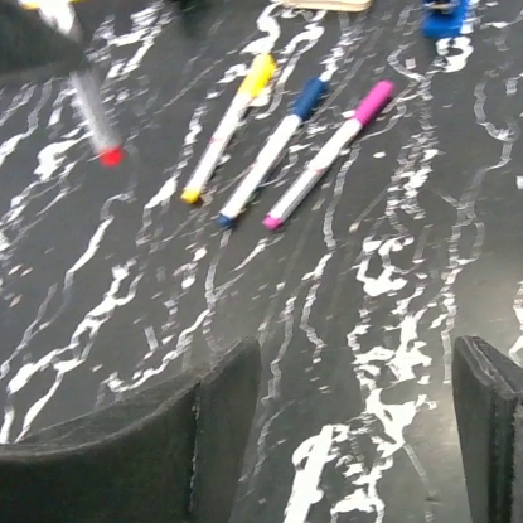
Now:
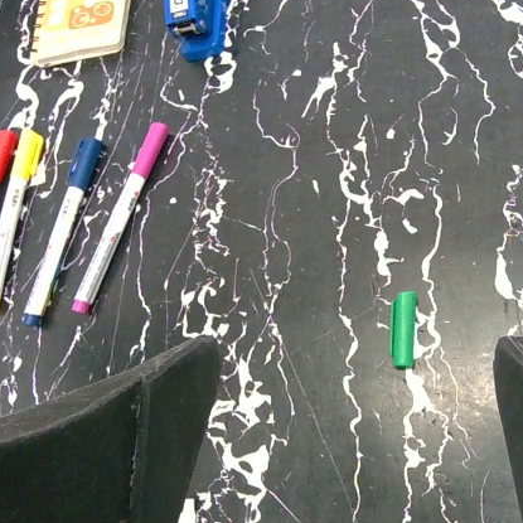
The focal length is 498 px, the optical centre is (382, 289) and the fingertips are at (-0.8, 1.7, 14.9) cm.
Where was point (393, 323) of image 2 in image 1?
out of view
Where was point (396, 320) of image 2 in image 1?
out of view
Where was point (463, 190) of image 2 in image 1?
out of view
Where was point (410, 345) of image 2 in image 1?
out of view
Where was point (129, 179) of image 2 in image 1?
[344, 124]
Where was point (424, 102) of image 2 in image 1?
out of view
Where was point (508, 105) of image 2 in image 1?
out of view
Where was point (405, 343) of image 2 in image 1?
out of view
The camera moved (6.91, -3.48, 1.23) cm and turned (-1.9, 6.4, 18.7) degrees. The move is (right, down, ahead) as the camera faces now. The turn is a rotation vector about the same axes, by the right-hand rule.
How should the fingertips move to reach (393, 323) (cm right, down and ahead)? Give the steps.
In image 1: out of view, so can't triangulate
Depth ≈ 27.6 cm
Right of the camera = (x - centre x) · depth / focal length = (393 - 382) · 27.6 / 498 = 0.6 cm
Down from the camera = (y - centre y) · depth / focal length = (323 - 289) · 27.6 / 498 = 1.9 cm
Offset = (right, down, depth) - fingertips = (0.6, 1.9, 27.6) - (-0.8, 1.7, 14.9) = (1.4, 0.2, 12.7) cm
Between the fingers? no
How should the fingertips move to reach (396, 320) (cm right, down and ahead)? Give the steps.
In image 1: out of view, so can't triangulate
Depth ≈ 27.4 cm
Right of the camera = (x - centre x) · depth / focal length = (396 - 382) · 27.4 / 498 = 0.8 cm
Down from the camera = (y - centre y) · depth / focal length = (320 - 289) · 27.4 / 498 = 1.7 cm
Offset = (right, down, depth) - fingertips = (0.8, 1.7, 27.4) - (-0.8, 1.7, 14.9) = (1.6, 0.0, 12.5) cm
Between the fingers? no
